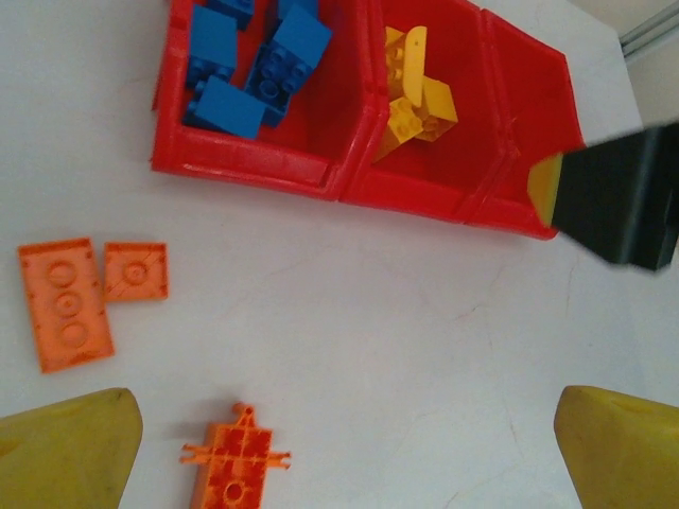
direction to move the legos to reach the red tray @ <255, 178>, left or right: right
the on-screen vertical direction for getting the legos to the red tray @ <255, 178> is up
